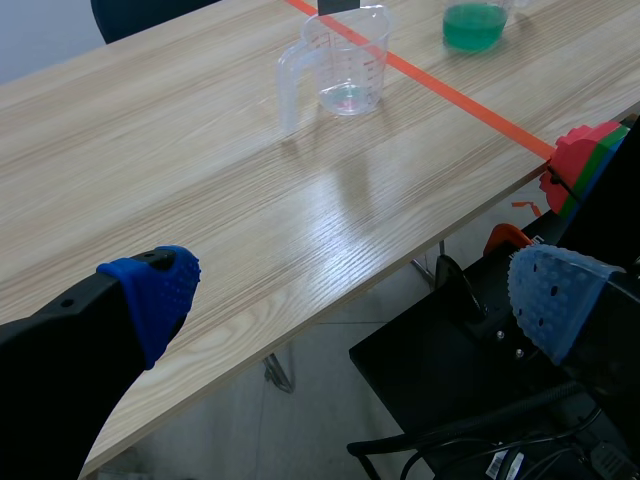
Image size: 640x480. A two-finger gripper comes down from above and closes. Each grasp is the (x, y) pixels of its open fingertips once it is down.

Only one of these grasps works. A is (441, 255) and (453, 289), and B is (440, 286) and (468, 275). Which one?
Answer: B

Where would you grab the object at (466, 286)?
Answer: [[444, 296], [474, 274]]

